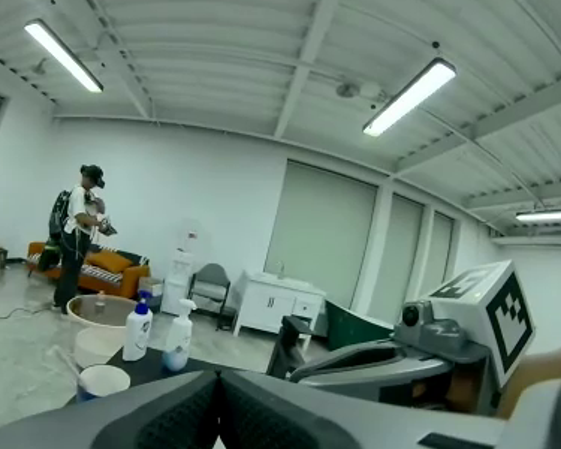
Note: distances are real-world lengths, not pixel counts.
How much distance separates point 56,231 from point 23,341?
1.087 metres

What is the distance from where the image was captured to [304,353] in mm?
2742

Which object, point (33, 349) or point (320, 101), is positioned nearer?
point (33, 349)

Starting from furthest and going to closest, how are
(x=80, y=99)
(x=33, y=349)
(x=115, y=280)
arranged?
(x=80, y=99) > (x=115, y=280) > (x=33, y=349)

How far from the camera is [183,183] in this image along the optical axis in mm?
3247

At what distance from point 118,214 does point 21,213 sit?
196.4 centimetres

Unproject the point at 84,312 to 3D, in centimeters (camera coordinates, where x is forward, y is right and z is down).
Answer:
(113.1, -138.2, 60.7)

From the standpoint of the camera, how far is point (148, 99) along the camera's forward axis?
2886 millimetres

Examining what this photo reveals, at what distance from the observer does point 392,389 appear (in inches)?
4.76

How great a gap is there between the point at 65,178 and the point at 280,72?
375.9cm

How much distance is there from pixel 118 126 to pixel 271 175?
2.717 metres

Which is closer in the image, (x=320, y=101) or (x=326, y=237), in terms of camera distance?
(x=320, y=101)

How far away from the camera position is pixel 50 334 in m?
1.116

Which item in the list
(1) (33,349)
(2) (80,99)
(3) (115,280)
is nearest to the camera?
(1) (33,349)

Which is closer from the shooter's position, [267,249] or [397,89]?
[397,89]

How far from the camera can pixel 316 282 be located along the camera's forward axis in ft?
12.185

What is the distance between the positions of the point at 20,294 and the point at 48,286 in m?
0.566

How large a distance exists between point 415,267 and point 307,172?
2.646m

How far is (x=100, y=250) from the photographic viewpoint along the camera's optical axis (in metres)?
2.711

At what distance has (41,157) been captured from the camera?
2.606 meters

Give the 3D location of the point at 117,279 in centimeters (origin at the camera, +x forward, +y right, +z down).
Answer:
(222.8, -198.1, 63.8)

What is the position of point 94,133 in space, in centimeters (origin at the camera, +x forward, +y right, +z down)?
(298.7, -304.7, -174.0)

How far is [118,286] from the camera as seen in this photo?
7.179 feet
